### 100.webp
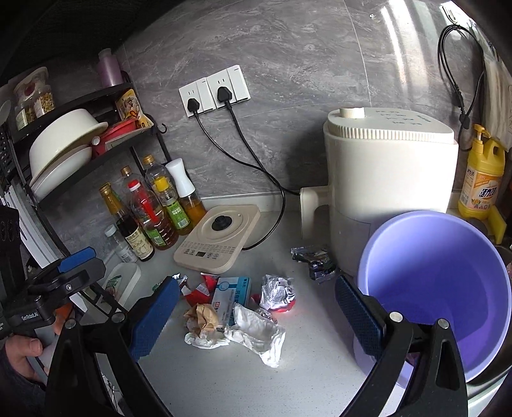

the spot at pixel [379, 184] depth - 19.2 cm
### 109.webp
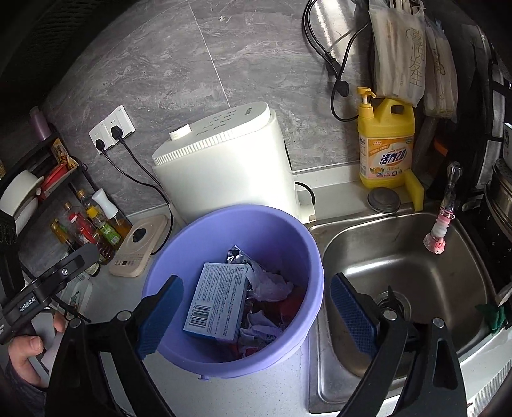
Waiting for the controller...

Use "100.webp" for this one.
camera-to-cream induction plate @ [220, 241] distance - 45.7 cm
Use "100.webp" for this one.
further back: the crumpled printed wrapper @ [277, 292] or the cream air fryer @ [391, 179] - The crumpled printed wrapper
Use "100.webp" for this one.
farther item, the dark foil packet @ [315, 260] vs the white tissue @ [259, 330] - The dark foil packet
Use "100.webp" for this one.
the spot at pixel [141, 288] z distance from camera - 42.8 cm
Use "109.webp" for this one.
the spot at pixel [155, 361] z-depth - 26.9 cm
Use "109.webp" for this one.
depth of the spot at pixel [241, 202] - 26.3 cm
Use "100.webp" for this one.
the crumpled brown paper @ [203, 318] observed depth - 27.1 cm
